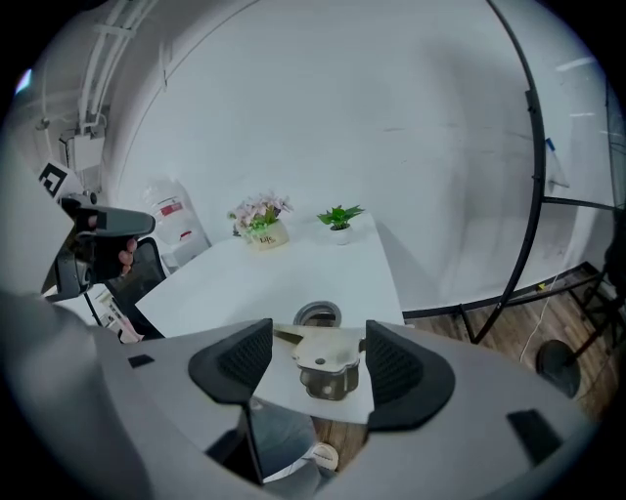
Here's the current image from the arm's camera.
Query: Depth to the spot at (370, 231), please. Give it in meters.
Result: 0.407 m.
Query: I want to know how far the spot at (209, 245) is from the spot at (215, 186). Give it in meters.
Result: 0.483 m.
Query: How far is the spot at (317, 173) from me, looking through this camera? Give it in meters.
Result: 0.596 m.
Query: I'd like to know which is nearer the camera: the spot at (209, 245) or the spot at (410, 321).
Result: The spot at (410, 321).
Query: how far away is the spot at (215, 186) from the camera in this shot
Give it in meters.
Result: 0.753 m.
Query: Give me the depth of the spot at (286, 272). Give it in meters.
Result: 0.329 m.
